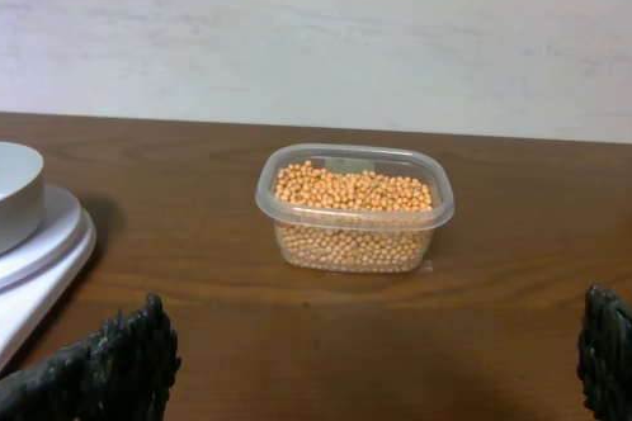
> Which half of the photo could you skip when looking for the bowl located at (4, 162), left or right?
Right.
> Which way, right or left, should you tell someone standing behind the camera and facing the same way to turn so the white scale located at (18, 283) is straight ahead?
Left.
